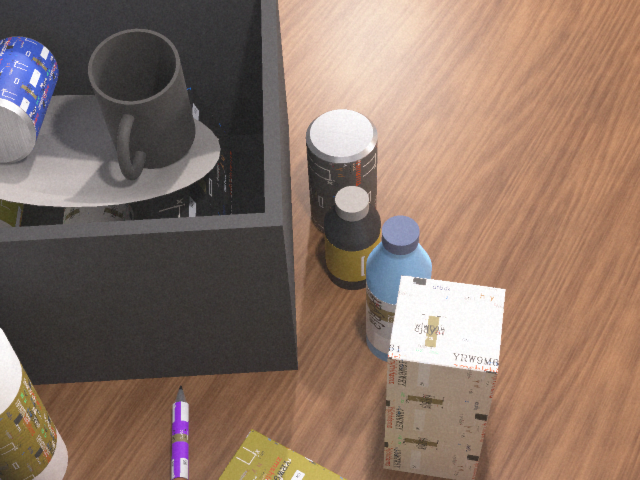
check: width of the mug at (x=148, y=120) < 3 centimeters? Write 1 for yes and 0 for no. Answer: 0
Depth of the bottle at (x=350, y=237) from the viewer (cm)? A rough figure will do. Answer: Depth: 93 centimeters.
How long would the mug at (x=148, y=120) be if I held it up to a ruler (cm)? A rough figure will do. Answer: close to 12 centimeters
